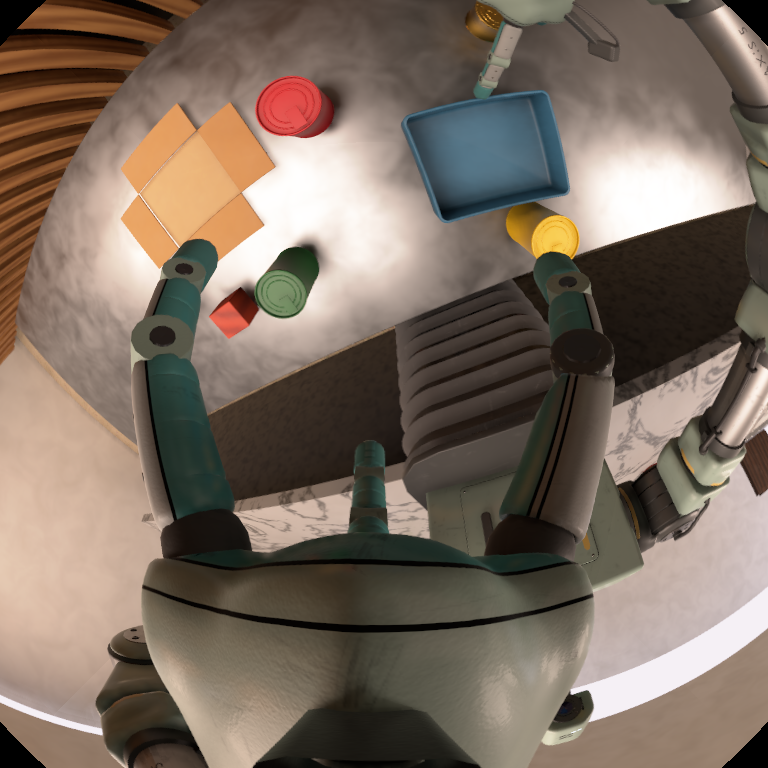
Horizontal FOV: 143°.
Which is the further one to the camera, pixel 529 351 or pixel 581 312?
pixel 529 351

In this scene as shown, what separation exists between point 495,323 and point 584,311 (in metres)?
0.442

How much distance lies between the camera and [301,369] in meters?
1.792

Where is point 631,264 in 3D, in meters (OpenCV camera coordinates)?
(1.178, -0.569, 1.056)

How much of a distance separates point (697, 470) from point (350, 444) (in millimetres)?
1099

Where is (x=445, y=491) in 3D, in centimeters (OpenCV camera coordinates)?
(9.2, 16.1, 43.7)

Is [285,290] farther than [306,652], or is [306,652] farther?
[285,290]

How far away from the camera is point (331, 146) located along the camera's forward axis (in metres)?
0.299

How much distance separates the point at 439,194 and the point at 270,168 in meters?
0.221

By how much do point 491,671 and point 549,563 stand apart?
0.079ft

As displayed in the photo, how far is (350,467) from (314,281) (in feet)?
2.740

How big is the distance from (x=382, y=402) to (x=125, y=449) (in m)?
3.072

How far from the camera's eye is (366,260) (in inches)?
16.20

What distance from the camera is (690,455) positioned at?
0.724 ft

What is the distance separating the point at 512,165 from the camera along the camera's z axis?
0.306 metres

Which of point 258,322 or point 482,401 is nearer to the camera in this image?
point 482,401

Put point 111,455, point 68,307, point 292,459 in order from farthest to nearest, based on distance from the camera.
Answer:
1. point 111,455
2. point 292,459
3. point 68,307

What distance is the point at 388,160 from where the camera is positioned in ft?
1.031

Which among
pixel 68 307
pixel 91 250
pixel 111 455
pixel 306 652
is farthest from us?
pixel 111 455

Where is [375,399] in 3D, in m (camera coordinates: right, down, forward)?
(-0.036, 0.065, 1.294)

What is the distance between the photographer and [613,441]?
80.2 cm

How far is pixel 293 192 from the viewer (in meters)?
0.338

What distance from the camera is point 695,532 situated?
10.821 feet
